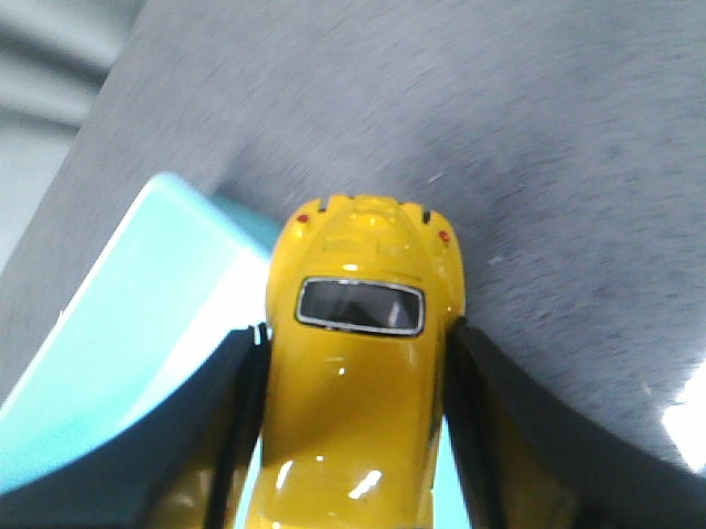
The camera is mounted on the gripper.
<question>Is the point at x=276, y=393 nearer to the point the photo was taken from than the point at x=136, y=86? Return a boolean.</question>
<answer>True</answer>
<question>Who's farther from the camera here, the point at x=502, y=311 or the point at x=297, y=73?</question>
<answer>The point at x=297, y=73</answer>
<question>As seen in the photo, which lies farther from the camera: the point at x=581, y=447 or the point at x=479, y=31?</question>
<answer>The point at x=479, y=31</answer>
<question>The point at x=648, y=114 — depth?</question>
<answer>Around 0.284 m</answer>
